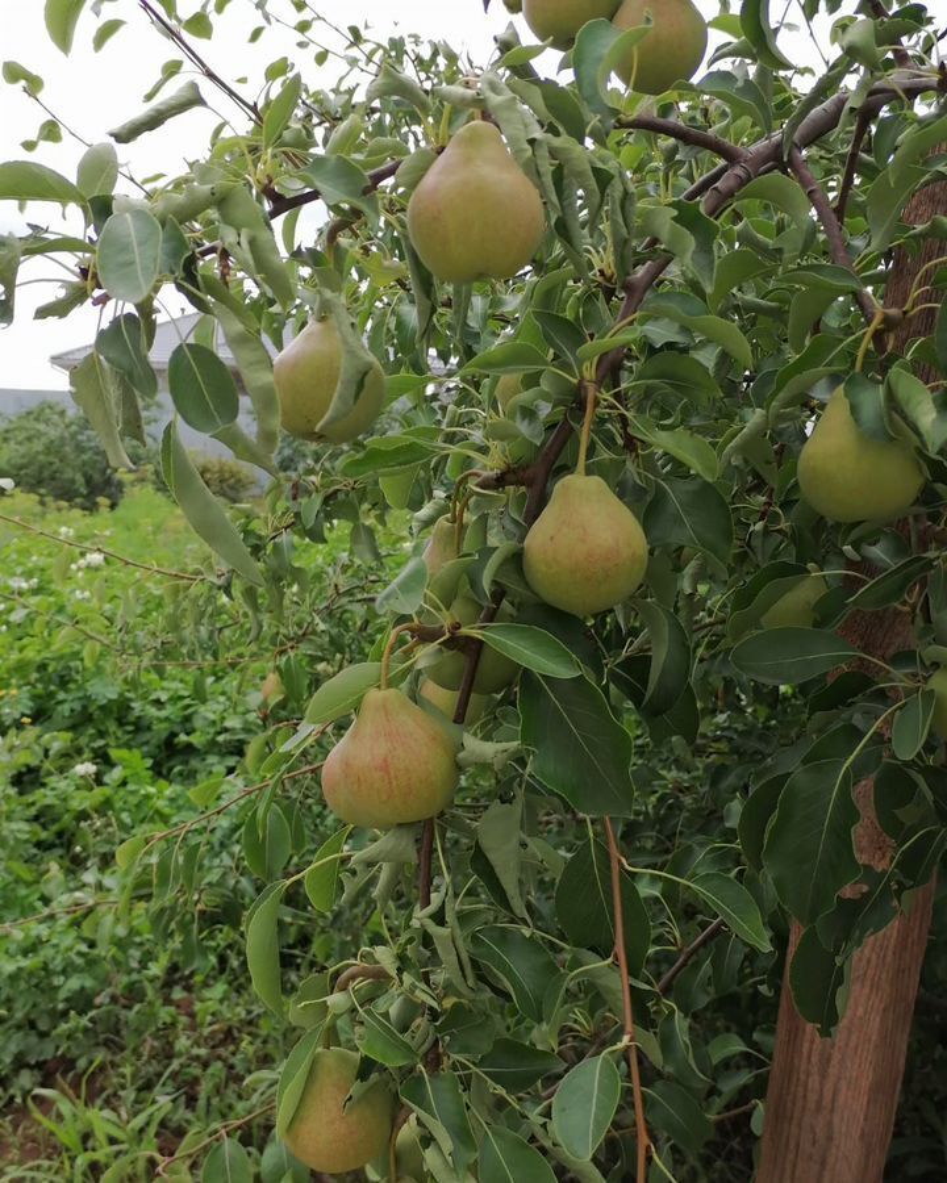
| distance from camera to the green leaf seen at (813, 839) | 913 mm. |
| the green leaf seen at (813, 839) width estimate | 50 mm. |
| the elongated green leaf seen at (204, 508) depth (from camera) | 786 mm. |
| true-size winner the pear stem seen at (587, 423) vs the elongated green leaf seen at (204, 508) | The elongated green leaf. |
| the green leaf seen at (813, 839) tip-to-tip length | 94 mm. |
